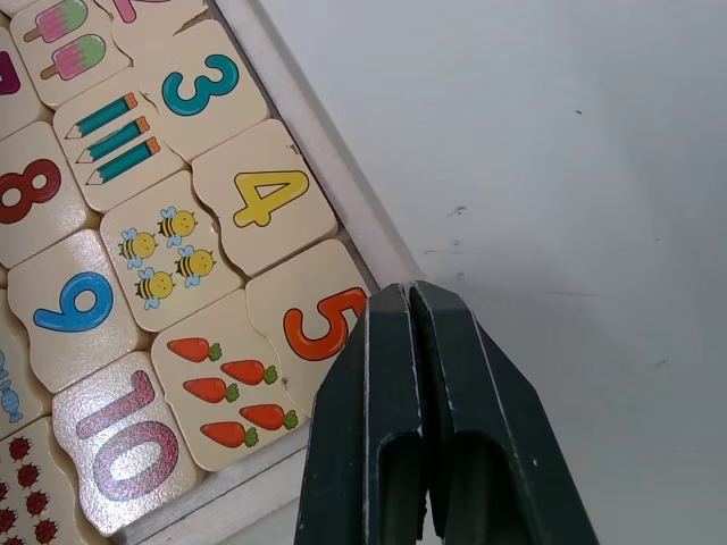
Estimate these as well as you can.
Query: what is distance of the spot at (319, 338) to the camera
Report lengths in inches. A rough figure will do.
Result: 4 in
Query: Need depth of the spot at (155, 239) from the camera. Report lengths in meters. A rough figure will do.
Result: 0.12 m
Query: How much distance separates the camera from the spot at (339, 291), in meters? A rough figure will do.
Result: 0.11 m
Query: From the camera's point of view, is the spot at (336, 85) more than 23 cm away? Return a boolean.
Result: false
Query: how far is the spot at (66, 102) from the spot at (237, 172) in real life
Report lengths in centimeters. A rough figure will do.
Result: 6 cm
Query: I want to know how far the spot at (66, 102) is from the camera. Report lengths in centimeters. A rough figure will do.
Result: 13 cm
